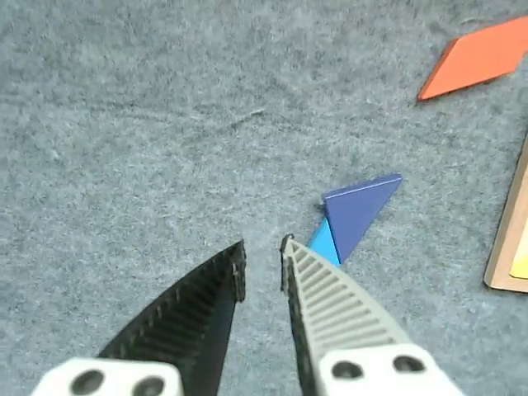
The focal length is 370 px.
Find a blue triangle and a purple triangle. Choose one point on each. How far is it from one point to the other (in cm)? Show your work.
Blue triangle: at (324, 243), depth ≈ 23.0 cm
Purple triangle: at (355, 209), depth ≈ 22.1 cm
Offset across the image ≈ 2.8 cm
Depth offset = 23.0 - 22.1 = 0.9 cm
Total distance = √(offset across the image² + depth offset²) = √(2.8² + 0.9²) = 2.9 cm
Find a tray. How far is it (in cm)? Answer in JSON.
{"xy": [502, 256], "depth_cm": 22.8}
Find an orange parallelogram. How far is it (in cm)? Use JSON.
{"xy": [478, 56], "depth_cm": 19.6}
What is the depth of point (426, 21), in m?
0.20
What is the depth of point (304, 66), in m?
0.21
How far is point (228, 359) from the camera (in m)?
0.27
